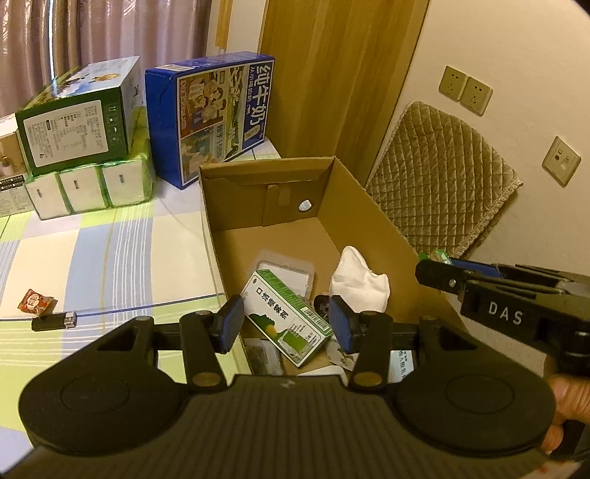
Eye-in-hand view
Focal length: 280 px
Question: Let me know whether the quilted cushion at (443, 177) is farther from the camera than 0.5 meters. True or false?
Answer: True

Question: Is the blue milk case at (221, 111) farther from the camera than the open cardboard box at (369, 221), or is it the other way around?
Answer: The blue milk case

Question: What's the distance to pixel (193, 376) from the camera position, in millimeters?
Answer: 61 millimeters

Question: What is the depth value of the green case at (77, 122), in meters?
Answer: 0.307 meters

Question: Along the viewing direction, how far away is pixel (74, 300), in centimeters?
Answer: 30.2 centimeters

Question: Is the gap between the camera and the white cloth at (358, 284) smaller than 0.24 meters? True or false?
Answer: False

